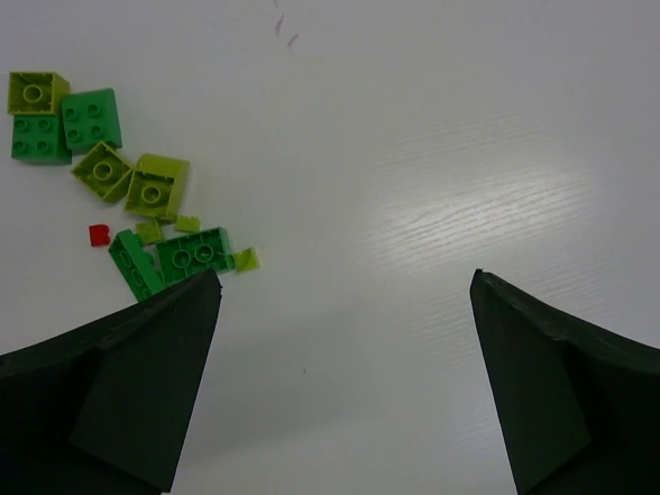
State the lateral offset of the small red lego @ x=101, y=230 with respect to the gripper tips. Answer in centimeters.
left: 18.6 cm
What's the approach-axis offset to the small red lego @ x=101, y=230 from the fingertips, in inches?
4.9 in
